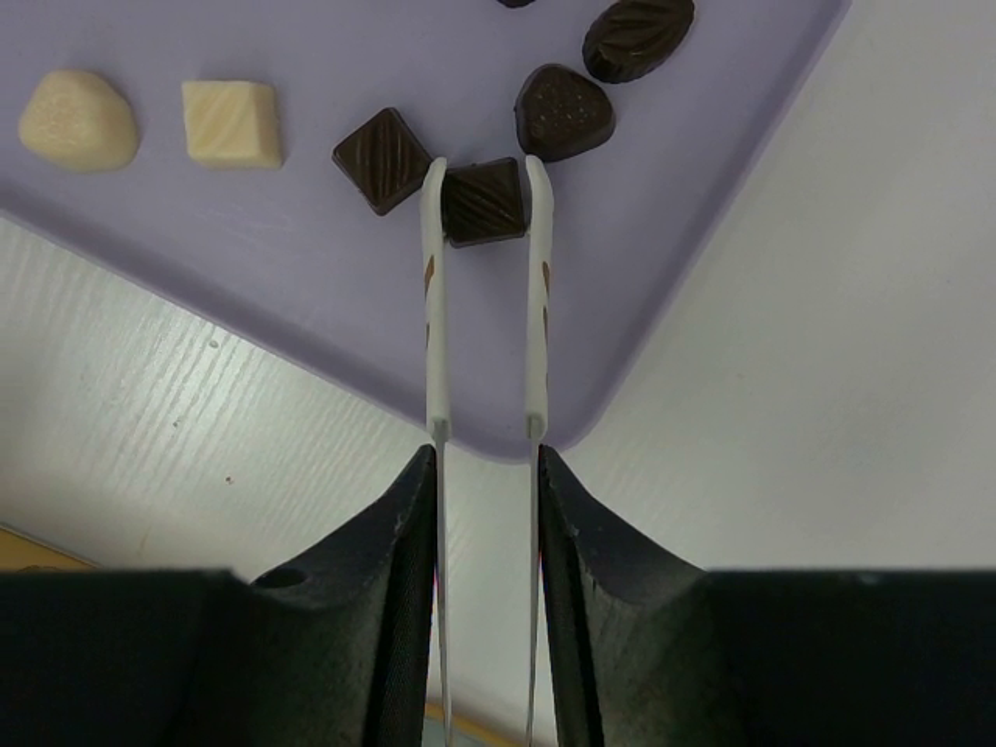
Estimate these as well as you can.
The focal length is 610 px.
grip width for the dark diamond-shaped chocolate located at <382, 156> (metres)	0.024
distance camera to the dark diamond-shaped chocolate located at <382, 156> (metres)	0.198
